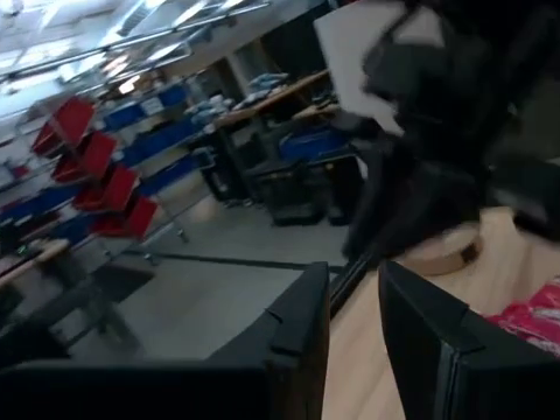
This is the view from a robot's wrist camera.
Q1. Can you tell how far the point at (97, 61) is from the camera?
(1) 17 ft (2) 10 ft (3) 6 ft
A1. 1

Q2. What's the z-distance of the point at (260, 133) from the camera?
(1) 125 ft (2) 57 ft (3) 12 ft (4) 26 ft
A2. 3

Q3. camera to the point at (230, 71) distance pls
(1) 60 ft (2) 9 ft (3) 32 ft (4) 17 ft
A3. 4

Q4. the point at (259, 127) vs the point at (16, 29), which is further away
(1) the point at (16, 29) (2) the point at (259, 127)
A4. 1

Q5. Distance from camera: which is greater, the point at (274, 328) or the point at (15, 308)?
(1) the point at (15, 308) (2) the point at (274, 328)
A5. 1

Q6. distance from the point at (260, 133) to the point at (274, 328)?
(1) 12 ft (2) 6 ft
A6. 1

